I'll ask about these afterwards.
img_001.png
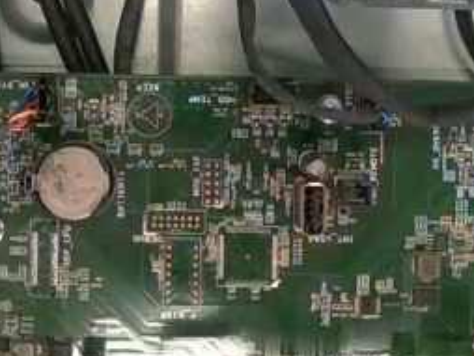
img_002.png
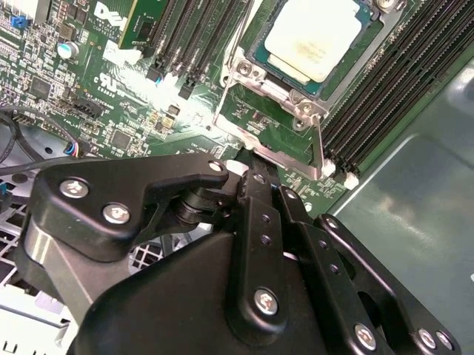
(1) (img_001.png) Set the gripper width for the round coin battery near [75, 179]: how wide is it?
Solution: The round coin battery near [75, 179]: about 2.2 centimeters.
